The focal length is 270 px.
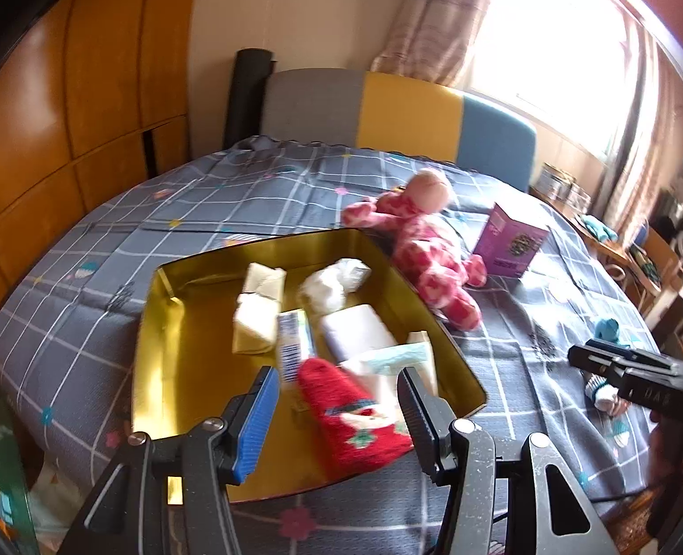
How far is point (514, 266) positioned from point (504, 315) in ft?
0.413

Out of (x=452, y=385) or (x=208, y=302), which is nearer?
(x=452, y=385)

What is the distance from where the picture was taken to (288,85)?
0.849 m

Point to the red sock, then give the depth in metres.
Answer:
[352, 416], 0.160 metres

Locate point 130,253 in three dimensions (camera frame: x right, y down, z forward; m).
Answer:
(-0.378, -0.053, 0.379)

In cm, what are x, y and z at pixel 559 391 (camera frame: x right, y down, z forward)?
(29.4, 14.3, 25.1)

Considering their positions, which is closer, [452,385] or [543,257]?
[452,385]

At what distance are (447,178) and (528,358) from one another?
0.664m

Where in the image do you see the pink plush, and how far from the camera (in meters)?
[427,253], 0.297 meters

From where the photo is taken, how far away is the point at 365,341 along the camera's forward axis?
0.838 ft

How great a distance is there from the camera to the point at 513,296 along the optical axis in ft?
1.312

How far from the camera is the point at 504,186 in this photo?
2.500ft

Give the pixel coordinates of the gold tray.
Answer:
(162, 368)

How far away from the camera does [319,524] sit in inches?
5.54

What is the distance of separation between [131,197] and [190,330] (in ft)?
1.888

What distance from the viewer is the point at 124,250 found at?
38.2cm

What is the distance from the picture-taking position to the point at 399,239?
0.358m

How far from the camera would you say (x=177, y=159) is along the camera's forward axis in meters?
1.072

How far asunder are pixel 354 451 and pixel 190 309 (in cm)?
26.4

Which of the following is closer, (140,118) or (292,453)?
(292,453)
